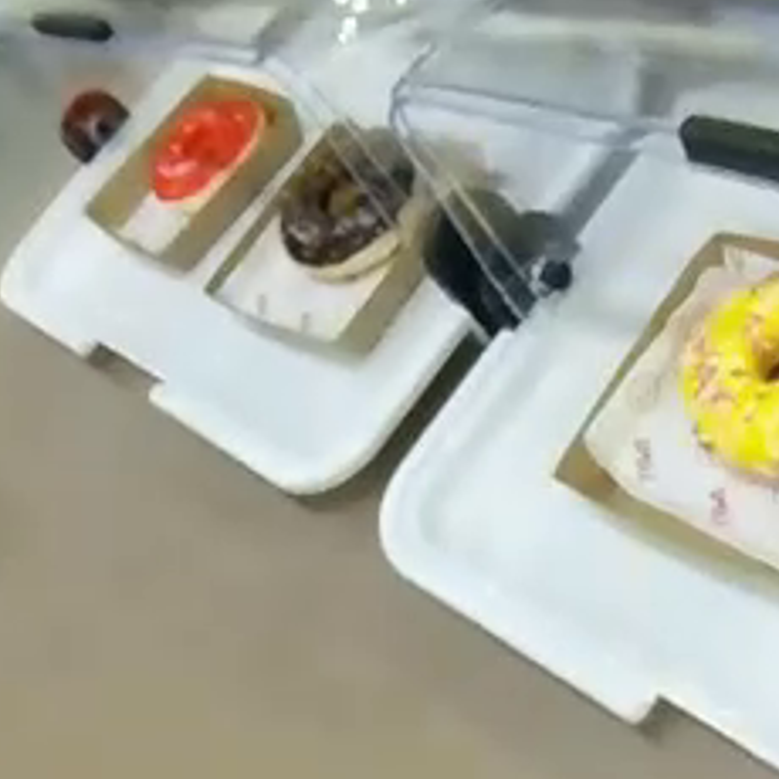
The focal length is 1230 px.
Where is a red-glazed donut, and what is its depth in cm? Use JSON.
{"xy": [218, 133], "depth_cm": 80.4}
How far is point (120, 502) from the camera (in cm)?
73.0
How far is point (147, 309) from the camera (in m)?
0.799
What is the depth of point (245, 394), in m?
0.699
